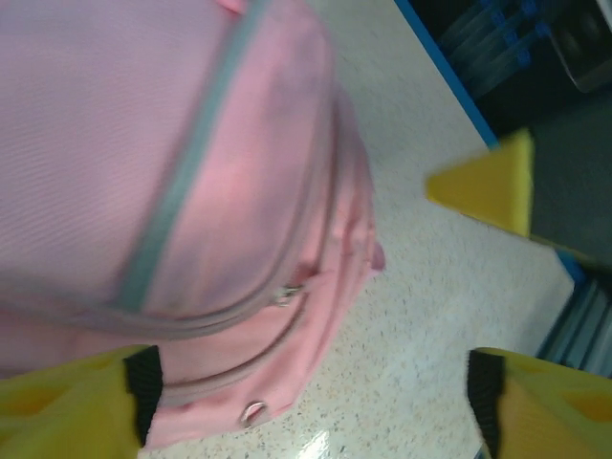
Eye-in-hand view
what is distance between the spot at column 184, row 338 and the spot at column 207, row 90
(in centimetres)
11.0
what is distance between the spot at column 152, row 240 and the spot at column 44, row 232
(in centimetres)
3.3
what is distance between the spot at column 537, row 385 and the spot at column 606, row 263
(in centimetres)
8.1
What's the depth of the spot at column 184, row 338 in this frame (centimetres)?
13.4
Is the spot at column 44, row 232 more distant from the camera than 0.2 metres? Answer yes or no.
No
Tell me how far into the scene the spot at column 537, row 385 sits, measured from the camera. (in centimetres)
6.9
